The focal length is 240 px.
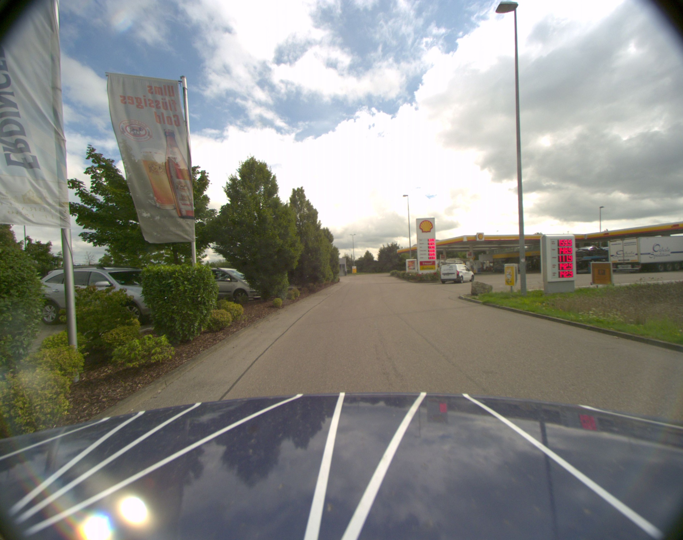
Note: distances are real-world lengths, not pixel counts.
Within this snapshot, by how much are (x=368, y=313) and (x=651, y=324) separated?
270 inches

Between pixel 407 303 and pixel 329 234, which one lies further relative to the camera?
pixel 329 234

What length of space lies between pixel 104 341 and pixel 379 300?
32.4ft

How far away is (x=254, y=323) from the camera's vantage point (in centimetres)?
730

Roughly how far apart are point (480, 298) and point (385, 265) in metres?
66.9

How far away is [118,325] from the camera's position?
4.45m

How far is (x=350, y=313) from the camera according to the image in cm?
906

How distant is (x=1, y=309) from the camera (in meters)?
2.65

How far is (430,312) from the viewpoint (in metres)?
8.49

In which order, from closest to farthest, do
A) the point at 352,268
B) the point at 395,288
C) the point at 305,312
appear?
the point at 305,312 < the point at 395,288 < the point at 352,268

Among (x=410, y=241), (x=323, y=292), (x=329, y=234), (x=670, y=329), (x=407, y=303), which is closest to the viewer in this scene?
(x=670, y=329)

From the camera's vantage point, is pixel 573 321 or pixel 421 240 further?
pixel 421 240

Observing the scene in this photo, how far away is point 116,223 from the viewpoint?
31.7 feet

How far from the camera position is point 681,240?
27686 millimetres

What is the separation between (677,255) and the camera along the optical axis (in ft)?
90.2

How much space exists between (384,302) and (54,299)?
32.8 feet

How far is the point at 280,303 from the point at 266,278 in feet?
3.91

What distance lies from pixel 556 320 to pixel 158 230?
10.7 meters

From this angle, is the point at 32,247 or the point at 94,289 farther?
the point at 32,247

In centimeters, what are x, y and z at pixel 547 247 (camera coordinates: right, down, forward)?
(860, -106, 1007)

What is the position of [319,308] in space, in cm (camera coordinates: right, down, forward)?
(-104, 156, 1057)

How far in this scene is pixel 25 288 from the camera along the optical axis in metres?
2.93

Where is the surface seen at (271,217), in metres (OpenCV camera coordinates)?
(-2.66, -2.06, 8.91)
